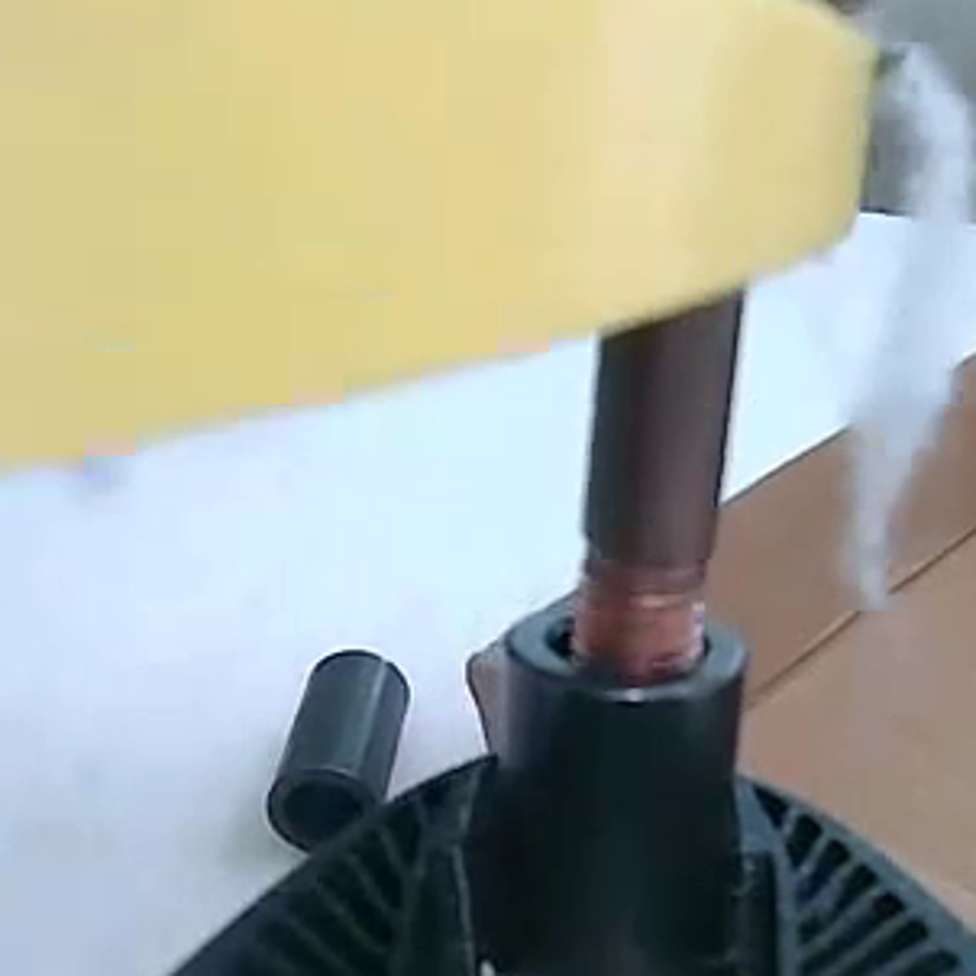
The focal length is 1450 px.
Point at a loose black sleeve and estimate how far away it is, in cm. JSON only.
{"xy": [337, 751], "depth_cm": 23.0}
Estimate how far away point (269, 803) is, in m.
0.23
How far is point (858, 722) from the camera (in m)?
0.25
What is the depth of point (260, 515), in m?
0.34
